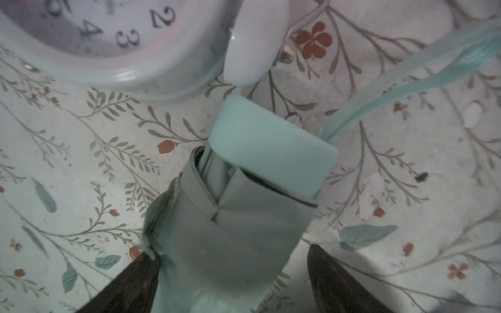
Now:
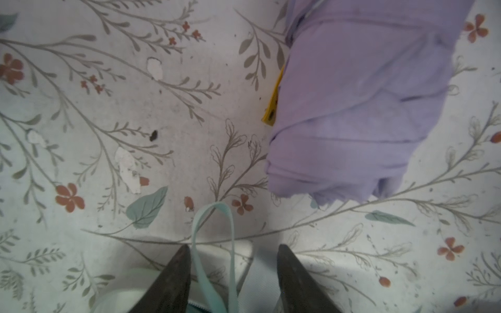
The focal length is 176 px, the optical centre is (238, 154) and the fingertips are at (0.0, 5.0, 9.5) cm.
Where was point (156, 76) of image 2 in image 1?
[468, 122]
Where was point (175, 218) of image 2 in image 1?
[385, 256]
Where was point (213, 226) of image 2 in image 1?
[415, 277]
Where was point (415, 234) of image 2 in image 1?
out of view
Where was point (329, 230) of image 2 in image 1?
out of view
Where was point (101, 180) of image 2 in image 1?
[336, 193]
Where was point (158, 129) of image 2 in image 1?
[430, 173]
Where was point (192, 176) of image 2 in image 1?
[429, 228]
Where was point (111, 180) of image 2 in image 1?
[347, 197]
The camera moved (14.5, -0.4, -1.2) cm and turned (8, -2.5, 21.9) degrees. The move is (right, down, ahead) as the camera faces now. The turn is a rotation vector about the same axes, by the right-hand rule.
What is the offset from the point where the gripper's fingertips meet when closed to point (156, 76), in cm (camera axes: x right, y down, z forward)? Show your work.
Match in image 1: (468, 122)
Lens distortion: small
With the camera's turn undone = (468, 122) rotated by (-8, 2.5, -21.9) degrees = (453, 60)
Parallax in x = 453 - 156 = 297 px
Pixels from centre = 453 - 238 = 215 px
Depth = (focal length * move right - pixels from centre * move ahead) / parallax = (176 * 14.5 - 215 * (-1.2)) / 297 = (2552 - (-258)) / 297 = 2810 / 297 = 9.5 cm
Right of the camera ~ -4.4 cm
Down from the camera ~ -4.0 cm
From the fingertips = (right, down, depth) - fingertips = (-4.4, -4.0, 9.5) - (0.0, 5.0, 9.5) = (-4.4, -9.0, 0.0) cm
Between the fingers? no
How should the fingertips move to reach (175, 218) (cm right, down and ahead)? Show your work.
Match in image 1: (385, 256)
Lens distortion: small
With the camera's turn undone = (385, 256) rotated by (-8, 2.5, -21.9) degrees = (446, 222)
Parallax in x = 446 - 175 = 271 px
Pixels from centre = 446 - 238 = 208 px
Depth = (focal length * move right - pixels from centre * move ahead) / parallax = (176 * 14.5 - 208 * (-1.2)) / 271 = (2552 - (-249.6)) / 271 = 2801.6 / 271 = 10.3 cm
Right of the camera ~ -3.7 cm
Down from the camera ~ 3.5 cm
From the fingertips = (right, down, depth) - fingertips = (-3.7, 3.5, 10.3) - (0.0, 5.0, 9.5) = (-3.7, -1.5, 0.8) cm
Between the fingers? maybe
